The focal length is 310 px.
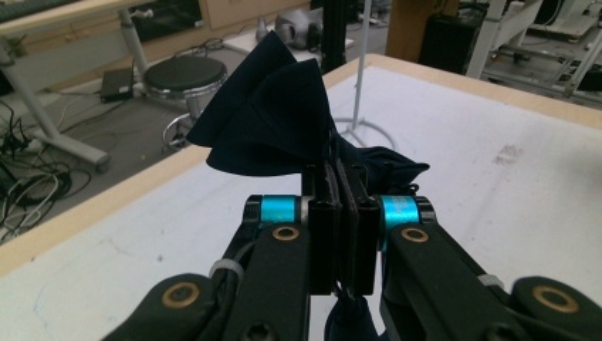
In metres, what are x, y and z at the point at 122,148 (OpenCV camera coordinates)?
(-0.890, -0.110, 1.530)

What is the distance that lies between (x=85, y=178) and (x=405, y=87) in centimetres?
141.0

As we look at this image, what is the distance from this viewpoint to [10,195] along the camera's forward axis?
1.255 m

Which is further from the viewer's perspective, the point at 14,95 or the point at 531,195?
the point at 14,95

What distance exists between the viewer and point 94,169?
140.1cm

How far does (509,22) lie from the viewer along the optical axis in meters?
1.794

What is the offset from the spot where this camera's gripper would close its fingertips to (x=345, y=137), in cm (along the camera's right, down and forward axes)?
(5.3, -5.4, 32.0)

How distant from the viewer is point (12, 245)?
33.1 centimetres

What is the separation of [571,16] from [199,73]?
3.519 metres

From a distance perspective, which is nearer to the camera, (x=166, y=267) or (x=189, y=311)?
(x=189, y=311)

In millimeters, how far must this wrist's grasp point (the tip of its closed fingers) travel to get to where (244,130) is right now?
43

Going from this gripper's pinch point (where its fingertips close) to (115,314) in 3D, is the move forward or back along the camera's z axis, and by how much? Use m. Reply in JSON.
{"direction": "forward", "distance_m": 0.137}

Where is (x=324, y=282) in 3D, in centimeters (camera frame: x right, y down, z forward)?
(0.6, 3.0, 8.3)

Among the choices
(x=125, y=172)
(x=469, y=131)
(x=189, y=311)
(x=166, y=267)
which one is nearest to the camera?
(x=189, y=311)

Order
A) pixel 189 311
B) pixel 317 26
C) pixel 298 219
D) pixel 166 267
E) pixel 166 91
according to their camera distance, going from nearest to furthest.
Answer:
pixel 189 311 → pixel 298 219 → pixel 166 267 → pixel 166 91 → pixel 317 26

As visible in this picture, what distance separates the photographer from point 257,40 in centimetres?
256.1

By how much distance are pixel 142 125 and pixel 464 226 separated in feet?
5.742

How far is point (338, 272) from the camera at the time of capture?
0.282ft

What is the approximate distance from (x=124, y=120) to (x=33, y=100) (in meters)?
0.418

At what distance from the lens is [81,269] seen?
0.927 feet

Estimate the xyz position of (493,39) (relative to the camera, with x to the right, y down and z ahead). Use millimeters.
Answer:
(1092, -747, 1738)

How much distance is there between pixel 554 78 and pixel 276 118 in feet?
7.550

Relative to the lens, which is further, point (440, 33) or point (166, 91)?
point (440, 33)

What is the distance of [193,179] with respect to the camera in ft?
1.227

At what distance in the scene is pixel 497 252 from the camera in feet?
0.938

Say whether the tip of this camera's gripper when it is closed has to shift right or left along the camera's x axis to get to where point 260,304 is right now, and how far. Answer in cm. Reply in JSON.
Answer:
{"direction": "left", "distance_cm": 1.6}

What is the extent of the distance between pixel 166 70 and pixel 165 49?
58.46 inches
